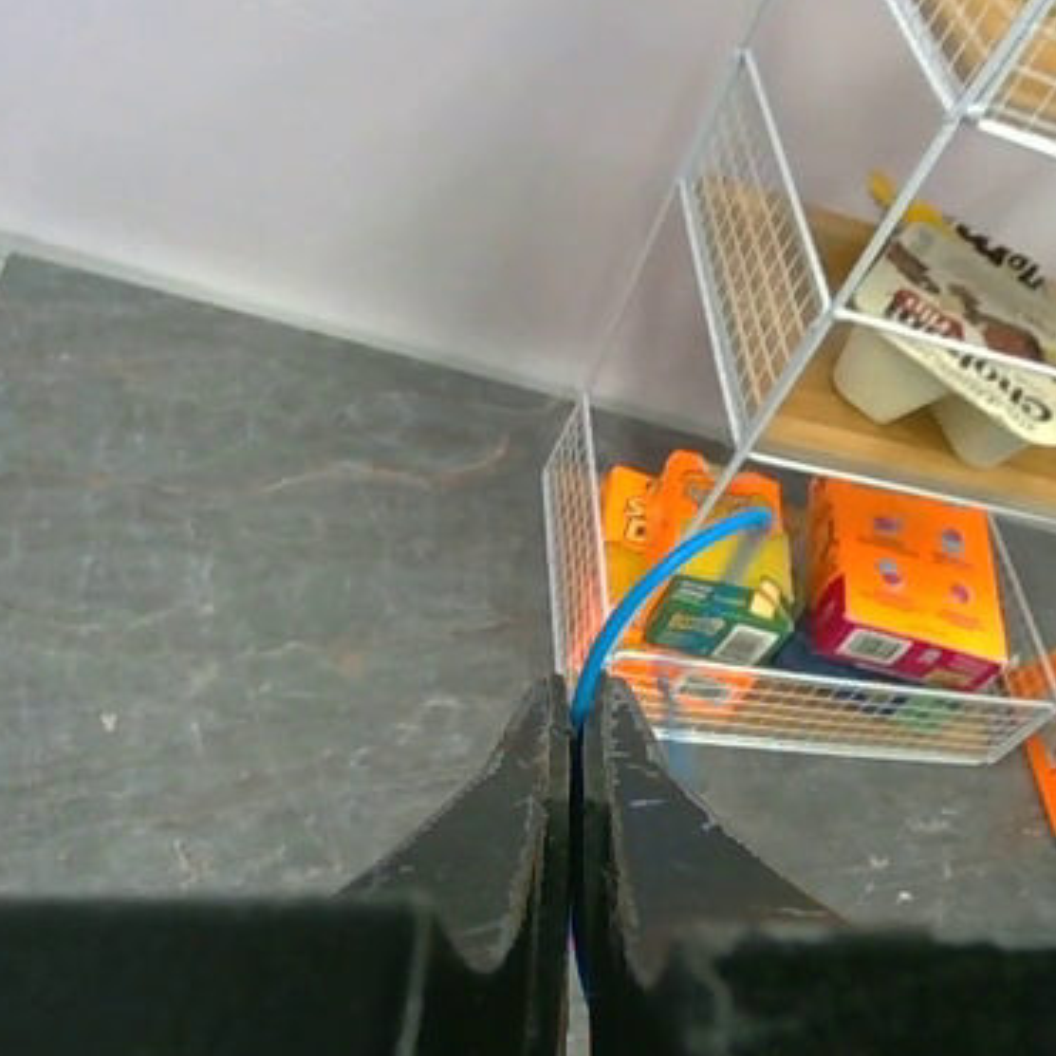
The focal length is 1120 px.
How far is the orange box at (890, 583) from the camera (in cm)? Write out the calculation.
Actual size ~ 11.4 cm
Edge pixels: (814, 569), (1001, 605)
Apparent size = sqrt((1001 - 814)**2 + (605 - 569)**2) = 190 px
Distance from the camera = focal length * actual size / apparent size = 1120 * 11.4 / 190 = 67.2 cm
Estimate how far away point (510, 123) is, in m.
0.689
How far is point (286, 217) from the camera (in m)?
0.738
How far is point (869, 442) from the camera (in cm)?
48.3
